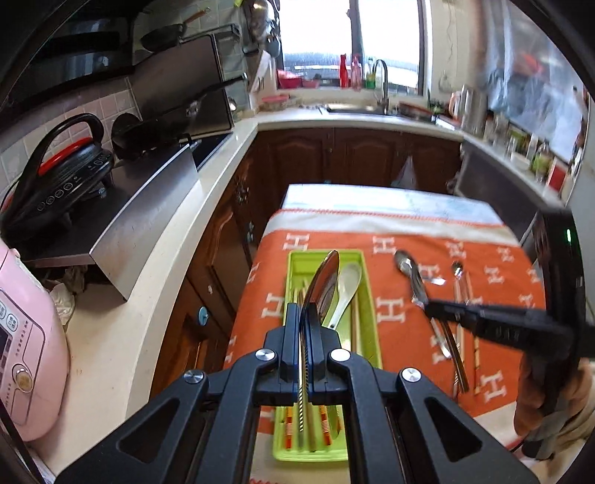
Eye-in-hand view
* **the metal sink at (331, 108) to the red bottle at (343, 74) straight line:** 31.8 cm.
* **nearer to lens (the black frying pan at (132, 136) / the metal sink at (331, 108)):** The black frying pan.
